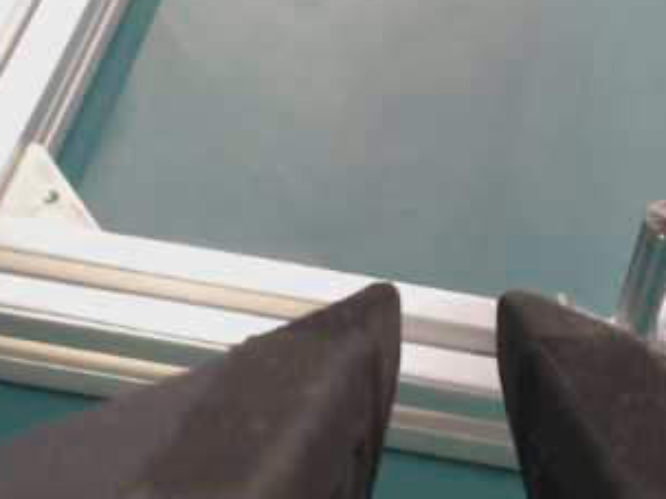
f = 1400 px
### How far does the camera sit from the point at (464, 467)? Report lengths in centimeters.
34.9 cm.

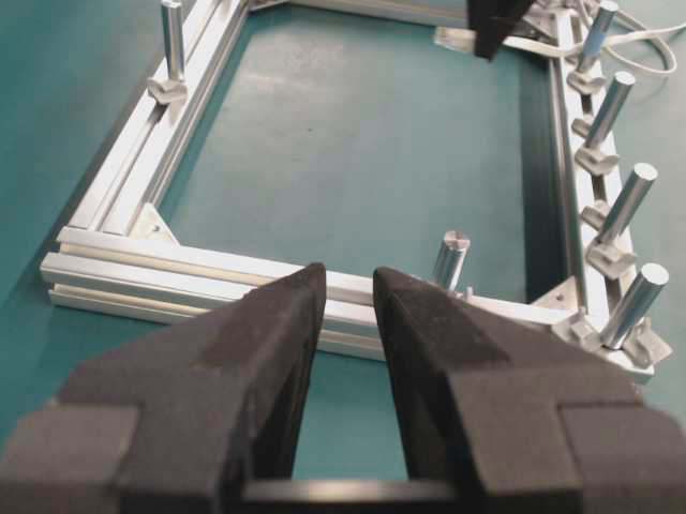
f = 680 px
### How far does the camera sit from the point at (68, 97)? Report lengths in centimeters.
47.6 cm.

